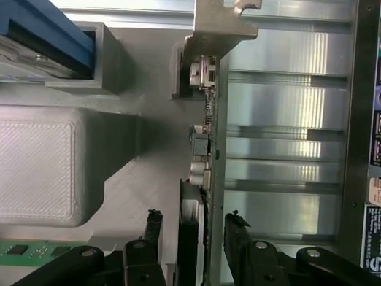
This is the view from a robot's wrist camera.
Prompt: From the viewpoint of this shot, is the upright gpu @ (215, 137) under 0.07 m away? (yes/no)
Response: no

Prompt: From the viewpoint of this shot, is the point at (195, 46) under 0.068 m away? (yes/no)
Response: no

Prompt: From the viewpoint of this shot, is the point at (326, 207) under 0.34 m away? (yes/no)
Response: yes

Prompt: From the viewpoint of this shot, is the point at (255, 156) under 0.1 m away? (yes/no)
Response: no

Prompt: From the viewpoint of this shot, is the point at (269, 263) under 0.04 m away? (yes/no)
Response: no

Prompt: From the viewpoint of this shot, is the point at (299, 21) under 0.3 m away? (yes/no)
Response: yes

